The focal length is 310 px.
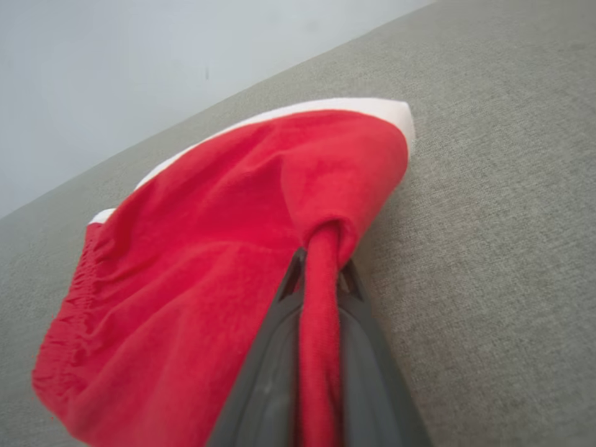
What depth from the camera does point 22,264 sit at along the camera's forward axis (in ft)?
0.913

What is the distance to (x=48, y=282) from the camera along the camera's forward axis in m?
0.237

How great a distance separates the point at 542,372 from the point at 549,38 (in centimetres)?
22.4

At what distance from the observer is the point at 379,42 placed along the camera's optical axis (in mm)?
292

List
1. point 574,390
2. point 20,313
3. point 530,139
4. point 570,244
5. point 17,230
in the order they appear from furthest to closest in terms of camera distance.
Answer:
point 17,230 > point 20,313 > point 530,139 > point 570,244 > point 574,390

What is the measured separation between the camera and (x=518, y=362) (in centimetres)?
9.0

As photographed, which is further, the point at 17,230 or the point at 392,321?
the point at 17,230

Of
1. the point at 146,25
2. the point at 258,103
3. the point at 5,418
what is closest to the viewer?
the point at 5,418

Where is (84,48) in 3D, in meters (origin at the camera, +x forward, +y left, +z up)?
(0.489, 0.314, 0.258)

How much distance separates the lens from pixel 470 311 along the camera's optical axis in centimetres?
10.6

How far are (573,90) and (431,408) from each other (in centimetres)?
18.0

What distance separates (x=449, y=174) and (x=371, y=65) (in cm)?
15.8

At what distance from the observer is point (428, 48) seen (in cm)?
24.4

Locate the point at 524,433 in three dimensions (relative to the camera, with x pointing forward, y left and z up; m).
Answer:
(0.079, -0.069, -0.064)

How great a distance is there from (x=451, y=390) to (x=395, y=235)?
6.9 centimetres

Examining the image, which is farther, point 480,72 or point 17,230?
point 17,230

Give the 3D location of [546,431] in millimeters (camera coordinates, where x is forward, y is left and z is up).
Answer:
(77, -75, -63)

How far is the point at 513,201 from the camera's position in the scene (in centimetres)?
12.4

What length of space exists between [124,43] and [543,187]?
0.573 metres

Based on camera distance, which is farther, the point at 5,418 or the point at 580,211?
the point at 5,418

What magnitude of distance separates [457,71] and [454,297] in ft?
0.556

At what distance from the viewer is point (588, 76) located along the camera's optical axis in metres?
0.152

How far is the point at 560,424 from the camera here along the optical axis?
0.076m
